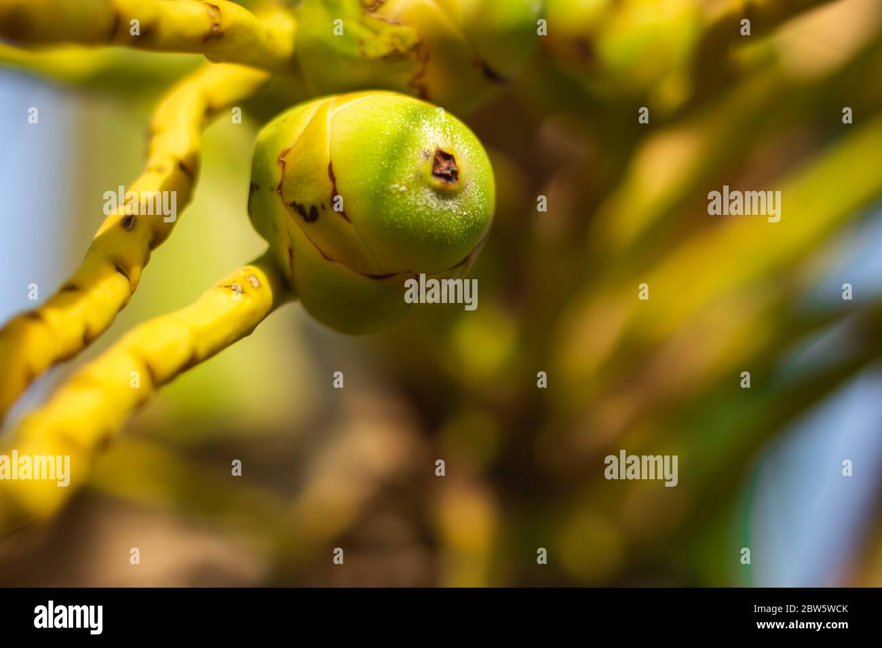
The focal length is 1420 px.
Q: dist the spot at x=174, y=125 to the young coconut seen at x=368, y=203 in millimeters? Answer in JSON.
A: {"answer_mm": 57}
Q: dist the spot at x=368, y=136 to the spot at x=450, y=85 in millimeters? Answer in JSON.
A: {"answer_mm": 38}
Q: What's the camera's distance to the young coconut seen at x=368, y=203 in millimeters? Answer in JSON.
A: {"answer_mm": 290}
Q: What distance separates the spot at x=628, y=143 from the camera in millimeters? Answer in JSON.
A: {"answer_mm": 389}
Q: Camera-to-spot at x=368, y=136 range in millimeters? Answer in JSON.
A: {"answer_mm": 292}
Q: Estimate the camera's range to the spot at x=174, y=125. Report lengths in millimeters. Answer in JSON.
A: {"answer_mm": 319}
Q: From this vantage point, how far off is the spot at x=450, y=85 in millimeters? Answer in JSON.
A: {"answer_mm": 322}
